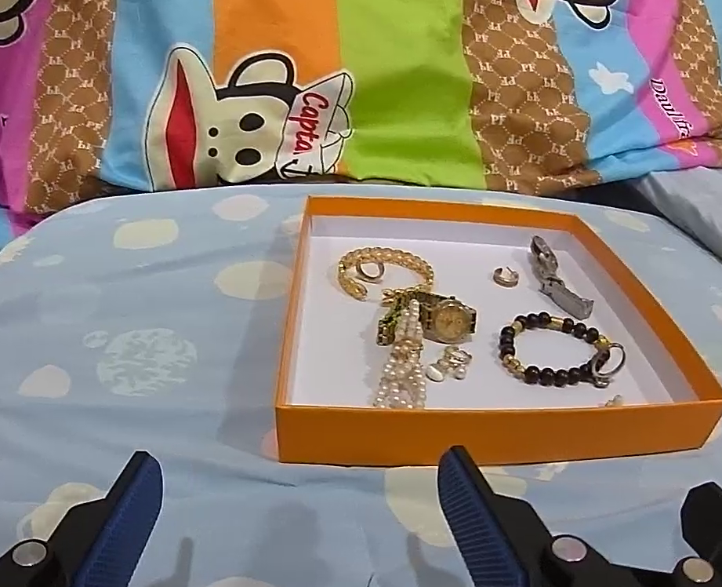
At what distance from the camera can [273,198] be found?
0.40 m

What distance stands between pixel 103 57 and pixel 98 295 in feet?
1.11

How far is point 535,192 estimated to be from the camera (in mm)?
494

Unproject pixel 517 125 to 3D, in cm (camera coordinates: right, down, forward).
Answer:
(17.2, -18.2, 48.3)

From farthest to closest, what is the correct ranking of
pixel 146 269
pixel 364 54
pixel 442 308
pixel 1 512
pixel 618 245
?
pixel 364 54, pixel 618 245, pixel 146 269, pixel 442 308, pixel 1 512

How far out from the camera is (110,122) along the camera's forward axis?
0.44 metres

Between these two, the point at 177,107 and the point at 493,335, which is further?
the point at 177,107

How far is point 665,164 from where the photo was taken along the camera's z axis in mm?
496

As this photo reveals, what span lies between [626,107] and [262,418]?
22.56 inches

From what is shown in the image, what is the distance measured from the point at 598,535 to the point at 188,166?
0.45 metres

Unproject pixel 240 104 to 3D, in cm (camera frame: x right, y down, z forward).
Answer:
(-11.4, -18.8, 44.1)

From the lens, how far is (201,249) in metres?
0.32

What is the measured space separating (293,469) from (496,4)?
566mm

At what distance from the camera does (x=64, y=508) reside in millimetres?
144

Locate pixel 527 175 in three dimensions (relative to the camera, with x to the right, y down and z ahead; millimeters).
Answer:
(186, -130, 499)

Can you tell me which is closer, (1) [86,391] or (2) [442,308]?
(1) [86,391]

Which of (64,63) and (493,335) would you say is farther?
(64,63)

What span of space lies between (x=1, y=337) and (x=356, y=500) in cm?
22.3

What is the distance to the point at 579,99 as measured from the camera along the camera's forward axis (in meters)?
0.50

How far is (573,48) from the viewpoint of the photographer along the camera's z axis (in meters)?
0.52

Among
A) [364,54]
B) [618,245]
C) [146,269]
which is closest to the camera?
[146,269]

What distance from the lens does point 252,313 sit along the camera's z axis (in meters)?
0.26

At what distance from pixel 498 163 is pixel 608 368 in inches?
11.97
